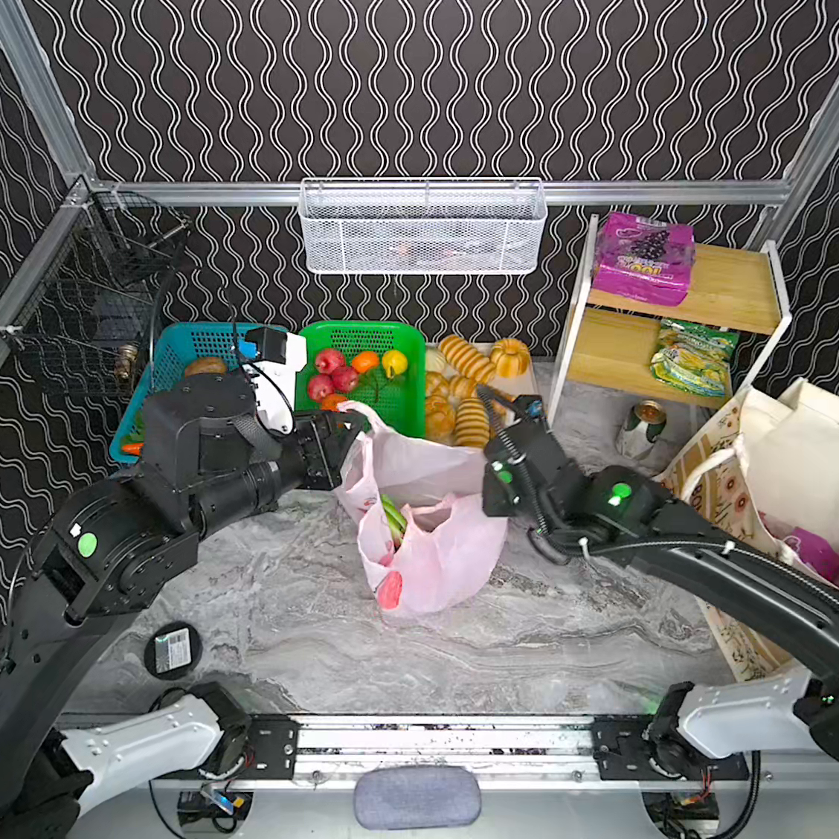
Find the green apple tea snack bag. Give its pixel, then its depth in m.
(694, 358), 0.974 m
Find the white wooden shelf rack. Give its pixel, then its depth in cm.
(738, 290), 87.1 cm
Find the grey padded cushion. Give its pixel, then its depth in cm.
(384, 794), 70.3 cm
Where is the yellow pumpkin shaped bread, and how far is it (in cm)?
(510, 358), 117.9 cm
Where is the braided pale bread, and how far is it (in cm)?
(438, 387), 113.1 cm
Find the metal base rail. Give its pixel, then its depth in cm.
(611, 751), 75.1 cm
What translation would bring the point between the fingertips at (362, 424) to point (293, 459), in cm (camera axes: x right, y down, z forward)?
-5.2, 2.9, -9.8
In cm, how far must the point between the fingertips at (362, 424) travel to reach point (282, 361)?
11.9
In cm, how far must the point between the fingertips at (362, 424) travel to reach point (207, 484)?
20.1
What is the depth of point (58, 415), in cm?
88.9
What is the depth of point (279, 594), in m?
0.897
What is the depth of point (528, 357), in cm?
120.1
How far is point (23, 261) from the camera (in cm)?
80.2
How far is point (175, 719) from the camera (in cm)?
60.2
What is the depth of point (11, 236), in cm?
77.7
